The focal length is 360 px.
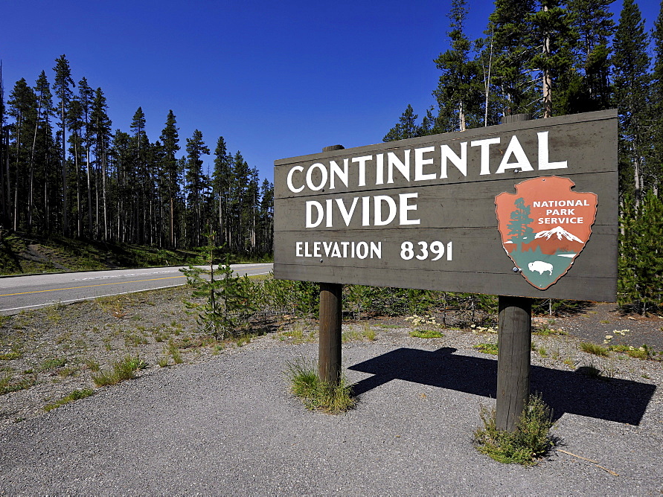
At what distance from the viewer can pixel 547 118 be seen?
3.54 m

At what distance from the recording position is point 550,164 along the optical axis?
136 inches

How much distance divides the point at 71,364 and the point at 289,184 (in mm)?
5236

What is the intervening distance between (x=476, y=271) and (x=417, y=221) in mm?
856

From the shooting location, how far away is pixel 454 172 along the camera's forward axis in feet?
13.0

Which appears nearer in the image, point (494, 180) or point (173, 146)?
point (494, 180)

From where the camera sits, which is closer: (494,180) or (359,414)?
(494,180)

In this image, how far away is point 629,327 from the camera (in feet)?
32.9

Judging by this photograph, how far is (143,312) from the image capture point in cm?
1103

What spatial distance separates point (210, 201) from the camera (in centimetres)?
5454

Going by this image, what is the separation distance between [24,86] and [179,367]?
44.0 metres

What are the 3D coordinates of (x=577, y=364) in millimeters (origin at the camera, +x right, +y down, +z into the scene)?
(4248, 2014, 6387)

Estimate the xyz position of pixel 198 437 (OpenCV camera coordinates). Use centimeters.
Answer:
(-143, 202, 378)

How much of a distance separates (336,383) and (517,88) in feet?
72.7

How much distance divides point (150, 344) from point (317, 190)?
5.63 m

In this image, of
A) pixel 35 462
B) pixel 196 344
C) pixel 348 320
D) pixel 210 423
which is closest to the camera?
pixel 35 462

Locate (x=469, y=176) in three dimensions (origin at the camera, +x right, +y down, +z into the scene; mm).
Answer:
(1453, -762, 3867)

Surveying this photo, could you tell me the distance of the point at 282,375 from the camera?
570cm

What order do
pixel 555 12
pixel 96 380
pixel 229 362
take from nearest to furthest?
pixel 96 380 < pixel 229 362 < pixel 555 12

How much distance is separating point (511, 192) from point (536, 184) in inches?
8.4

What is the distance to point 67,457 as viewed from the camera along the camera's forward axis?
335 cm

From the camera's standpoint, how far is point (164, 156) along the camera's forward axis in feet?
158

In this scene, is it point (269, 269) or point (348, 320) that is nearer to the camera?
point (348, 320)
